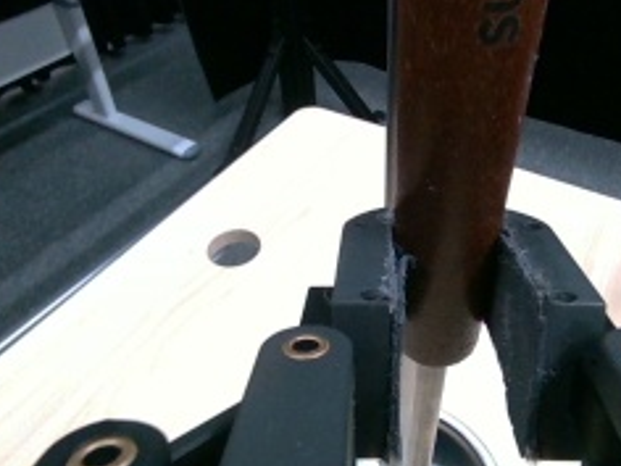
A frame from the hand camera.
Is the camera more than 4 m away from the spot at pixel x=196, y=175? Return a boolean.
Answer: False
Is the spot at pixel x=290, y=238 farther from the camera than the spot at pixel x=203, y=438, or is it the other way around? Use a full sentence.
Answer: Comparing the spot at pixel x=203, y=438 and the spot at pixel x=290, y=238, the more distant object is the spot at pixel x=290, y=238.
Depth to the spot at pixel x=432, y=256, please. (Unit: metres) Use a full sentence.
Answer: Looking through the camera, the spot at pixel x=432, y=256 is about 0.09 m away.
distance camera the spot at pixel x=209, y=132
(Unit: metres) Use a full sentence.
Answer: In camera coordinates, the spot at pixel x=209, y=132 has a depth of 2.01 m.
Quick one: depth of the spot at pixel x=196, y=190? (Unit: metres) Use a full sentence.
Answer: The spot at pixel x=196, y=190 lies at roughly 1.79 m from the camera.
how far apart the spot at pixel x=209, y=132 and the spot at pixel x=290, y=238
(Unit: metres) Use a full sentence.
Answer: The straight-line distance between the spot at pixel x=209, y=132 and the spot at pixel x=290, y=238 is 1.52 m.
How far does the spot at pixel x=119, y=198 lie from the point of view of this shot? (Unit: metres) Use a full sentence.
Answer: The scene depth at the spot at pixel x=119, y=198 is 1.79 m.
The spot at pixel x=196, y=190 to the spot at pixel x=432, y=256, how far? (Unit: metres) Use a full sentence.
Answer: A straight line from the spot at pixel x=196, y=190 to the spot at pixel x=432, y=256 would be 1.74 m long.
